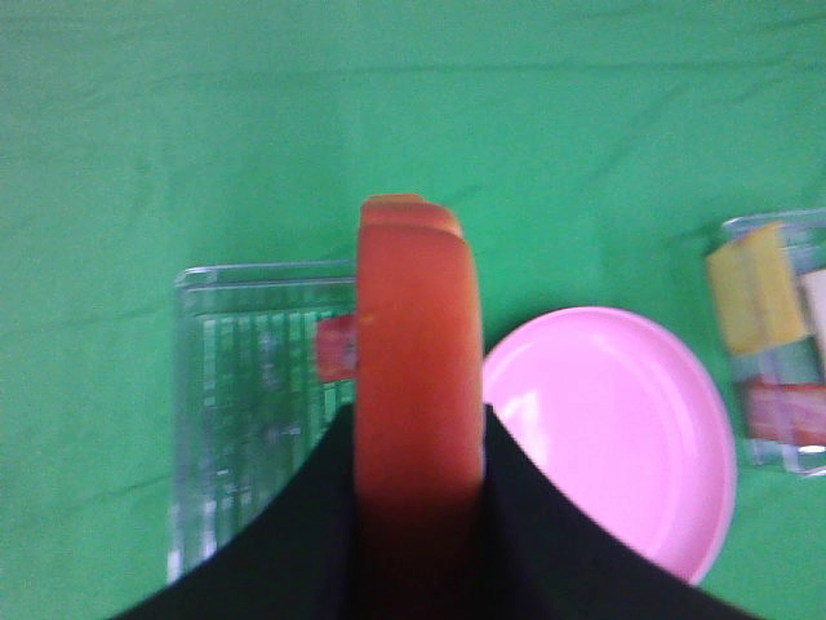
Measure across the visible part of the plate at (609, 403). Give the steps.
True size: about 19.8 cm
Opposite edges: (522, 327), (731, 515)
Size in pixels = sqrt((731 - 522)^2 + (515 - 327)^2) = 281 px
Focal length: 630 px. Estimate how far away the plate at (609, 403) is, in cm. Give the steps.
Distance from the camera = focal length * true size / size in pixels = 630 * 19.8 / 281 = 44.4 cm
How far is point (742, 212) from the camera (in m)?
0.561
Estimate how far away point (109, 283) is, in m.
0.403
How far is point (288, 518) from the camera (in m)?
0.080
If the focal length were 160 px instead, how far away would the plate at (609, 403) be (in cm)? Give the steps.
Distance from the camera = focal length * true size / size in pixels = 160 * 19.8 / 281 = 11.3 cm
